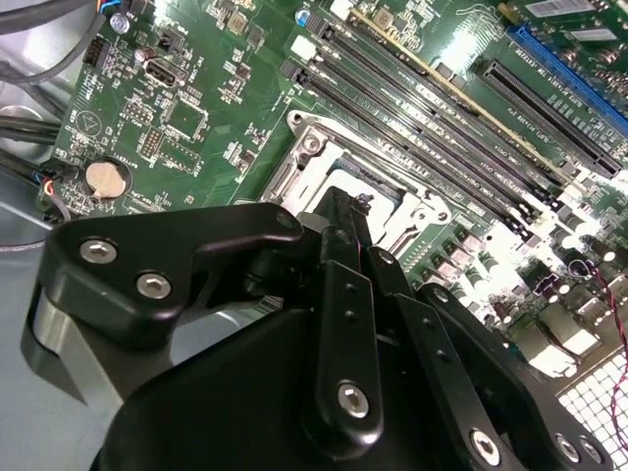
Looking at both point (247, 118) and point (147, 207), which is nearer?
point (247, 118)

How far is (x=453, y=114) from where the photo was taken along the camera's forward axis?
18.5 centimetres

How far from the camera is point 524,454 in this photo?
0.079 m

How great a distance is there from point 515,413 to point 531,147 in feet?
0.495

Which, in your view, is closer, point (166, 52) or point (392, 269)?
point (392, 269)

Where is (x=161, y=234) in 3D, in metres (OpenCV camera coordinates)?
(-0.032, 0.000, 0.083)

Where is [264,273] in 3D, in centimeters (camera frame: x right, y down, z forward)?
(-1.3, 1.1, 10.6)

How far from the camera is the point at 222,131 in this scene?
0.630 ft

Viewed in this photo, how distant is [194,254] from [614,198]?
227mm

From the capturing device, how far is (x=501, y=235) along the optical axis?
218 millimetres

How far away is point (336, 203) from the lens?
14.6cm

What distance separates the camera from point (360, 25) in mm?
168

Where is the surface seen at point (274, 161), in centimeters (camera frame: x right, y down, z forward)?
(-2.0, -3.7, 19.9)

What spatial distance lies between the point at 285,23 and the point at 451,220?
0.429 feet

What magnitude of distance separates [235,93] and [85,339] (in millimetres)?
144

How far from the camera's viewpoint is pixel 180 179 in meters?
0.203

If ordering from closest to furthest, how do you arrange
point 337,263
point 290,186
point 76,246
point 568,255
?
point 76,246 → point 337,263 → point 290,186 → point 568,255

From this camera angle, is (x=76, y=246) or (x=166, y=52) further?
(x=166, y=52)

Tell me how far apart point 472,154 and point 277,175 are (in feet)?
0.325

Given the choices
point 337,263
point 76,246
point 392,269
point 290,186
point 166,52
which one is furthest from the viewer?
point 290,186

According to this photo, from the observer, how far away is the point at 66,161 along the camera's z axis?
7.85 inches

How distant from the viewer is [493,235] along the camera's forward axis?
21.8 centimetres

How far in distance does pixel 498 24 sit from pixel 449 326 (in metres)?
0.141
